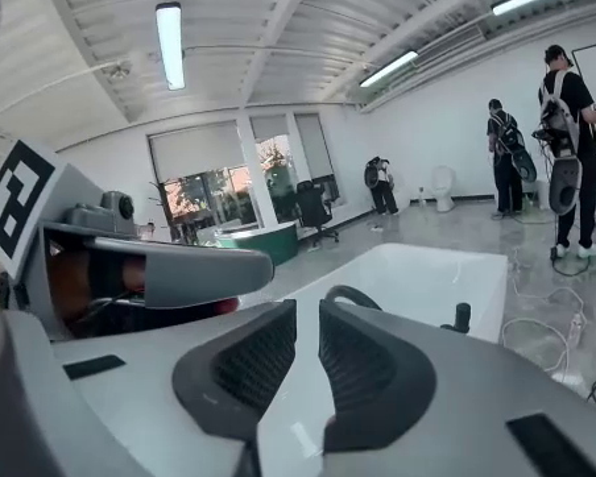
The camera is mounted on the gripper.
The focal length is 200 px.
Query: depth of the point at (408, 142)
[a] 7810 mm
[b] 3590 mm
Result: b
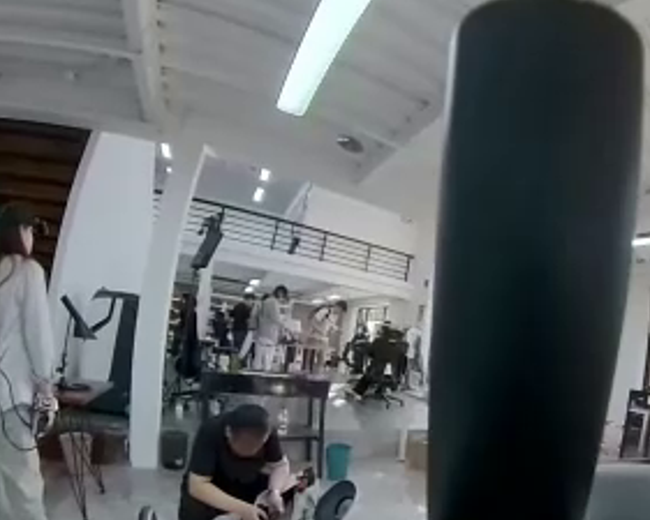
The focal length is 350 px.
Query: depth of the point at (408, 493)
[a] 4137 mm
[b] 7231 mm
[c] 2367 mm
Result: c
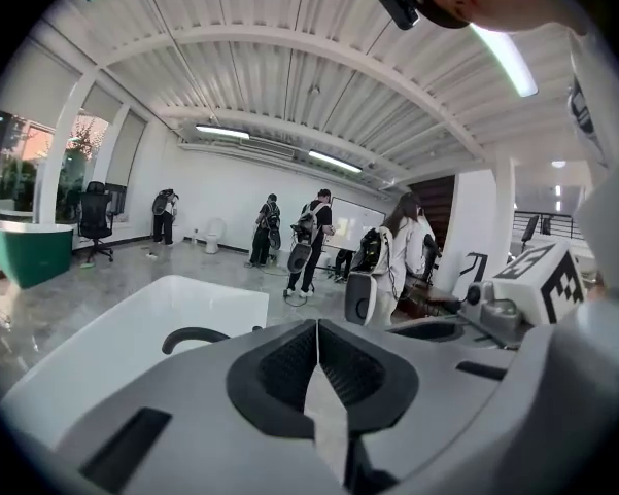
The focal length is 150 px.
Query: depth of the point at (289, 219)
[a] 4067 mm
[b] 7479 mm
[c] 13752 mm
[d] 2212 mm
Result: a
